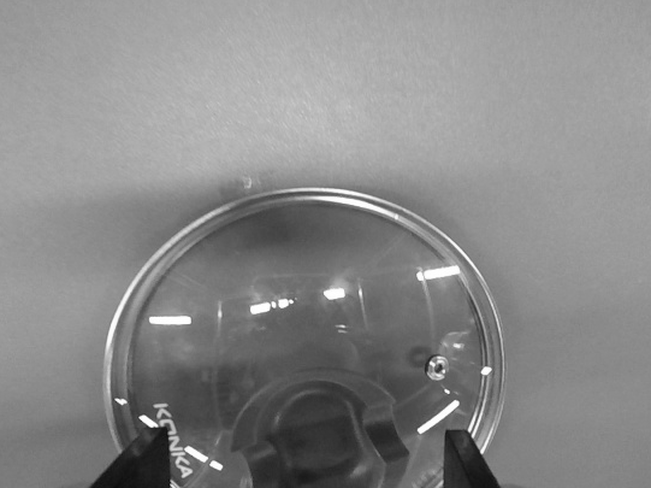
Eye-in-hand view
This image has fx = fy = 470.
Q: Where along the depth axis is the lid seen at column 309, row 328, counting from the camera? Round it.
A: 20 cm.
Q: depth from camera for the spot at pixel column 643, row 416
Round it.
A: 22 cm or so.
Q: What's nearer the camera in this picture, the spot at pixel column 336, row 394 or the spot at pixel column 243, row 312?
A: The spot at pixel column 336, row 394 is nearer.
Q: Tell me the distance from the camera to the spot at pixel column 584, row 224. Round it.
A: Estimated at 20 cm.
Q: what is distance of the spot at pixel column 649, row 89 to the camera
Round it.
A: Estimated at 20 cm.
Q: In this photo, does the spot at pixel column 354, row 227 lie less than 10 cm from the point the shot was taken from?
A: no
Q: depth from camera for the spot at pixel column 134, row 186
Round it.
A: The camera is 18 cm from the spot at pixel column 134, row 186.
